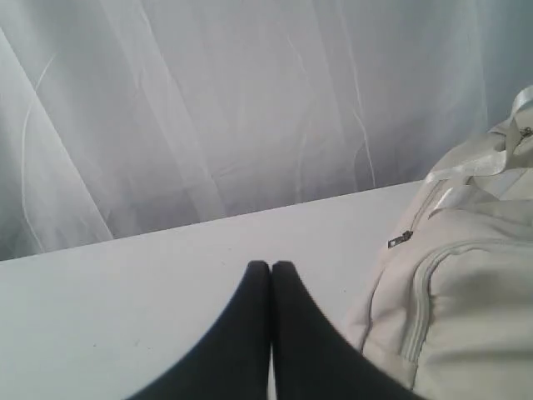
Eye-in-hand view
- From fingertips to the duffel bag at 466,292, what's the distance?
- 223 millimeters.
